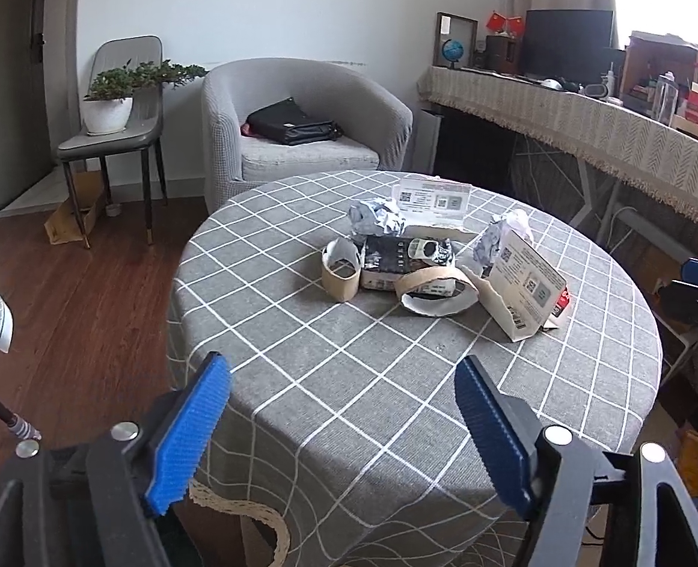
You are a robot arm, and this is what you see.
Query: How far off is the spot at pixel (246, 392) from the spot at pixel (483, 175) (cm)? Just the number.
Result: 179
Query: Okay, the spot at pixel (143, 295) versus the spot at pixel (483, 175): which one's closer to the camera?
Result: spot at pixel (143, 295)
Query: Out of the spot at pixel (109, 314) and the spot at pixel (246, 392), which is closer in?
Result: spot at pixel (246, 392)
Query: The spot at pixel (288, 3) is how far from the camera (cm)? Just the number.
Result: 129
Query: Estimate depth: the spot at pixel (421, 38). Report lengths in cm. Just the number.
Result: 152
